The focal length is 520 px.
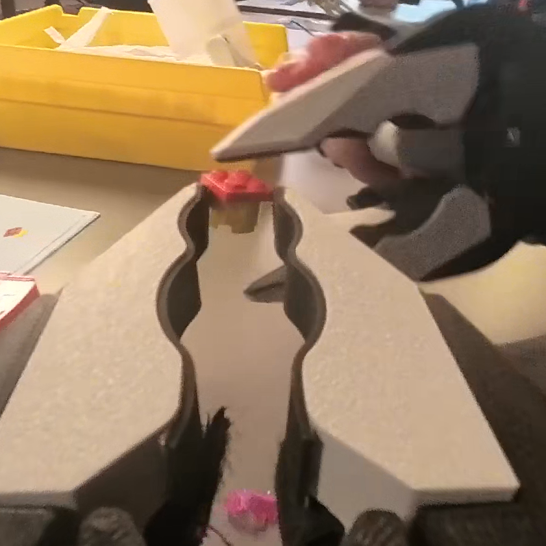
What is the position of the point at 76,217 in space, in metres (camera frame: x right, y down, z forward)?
(-0.148, -0.044, 0.382)

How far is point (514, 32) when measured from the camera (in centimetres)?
18.7

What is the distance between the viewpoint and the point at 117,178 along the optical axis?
0.456 m

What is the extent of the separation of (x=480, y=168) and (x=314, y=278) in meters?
0.130

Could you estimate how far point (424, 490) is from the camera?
0.218ft

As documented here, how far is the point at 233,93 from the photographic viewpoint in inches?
16.80

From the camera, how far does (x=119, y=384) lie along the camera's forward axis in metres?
0.077

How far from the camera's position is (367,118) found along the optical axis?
16.5 cm

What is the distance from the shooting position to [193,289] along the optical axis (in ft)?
0.342

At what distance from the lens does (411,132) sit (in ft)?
0.693

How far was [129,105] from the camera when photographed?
446mm

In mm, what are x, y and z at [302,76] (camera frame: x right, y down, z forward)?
(11, -78, 202)

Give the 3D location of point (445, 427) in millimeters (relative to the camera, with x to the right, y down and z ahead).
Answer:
(23, 21, 74)
